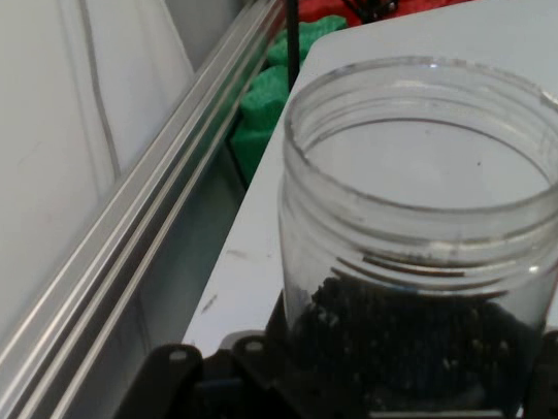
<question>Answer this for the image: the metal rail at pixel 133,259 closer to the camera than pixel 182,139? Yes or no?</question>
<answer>yes</answer>
